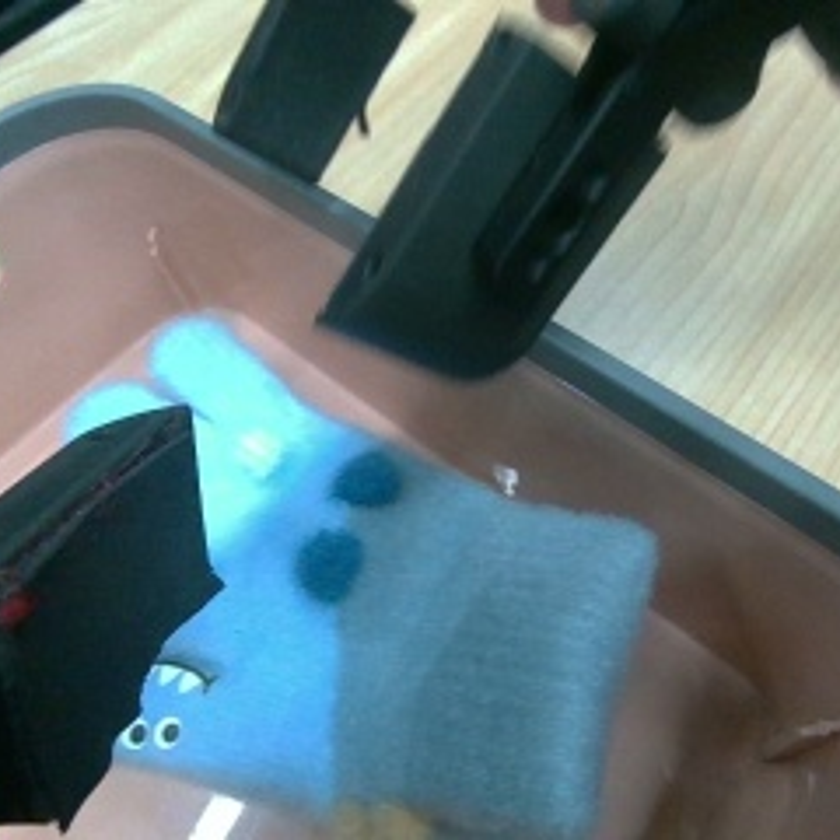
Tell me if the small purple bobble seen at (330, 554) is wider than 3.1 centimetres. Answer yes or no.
no
